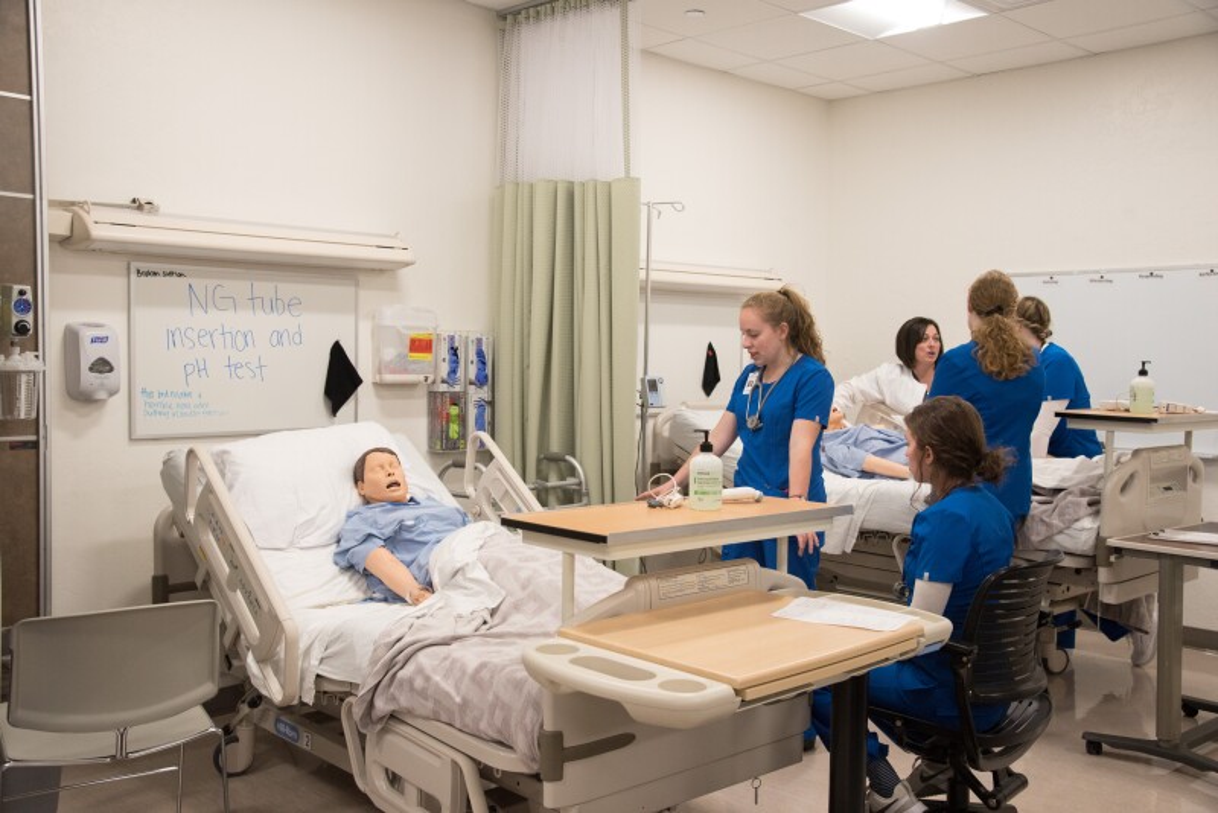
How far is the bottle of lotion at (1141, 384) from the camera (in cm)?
386.5
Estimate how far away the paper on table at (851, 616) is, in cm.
232.2
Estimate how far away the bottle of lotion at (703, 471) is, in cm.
247.9
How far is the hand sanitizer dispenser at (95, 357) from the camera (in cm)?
352.3
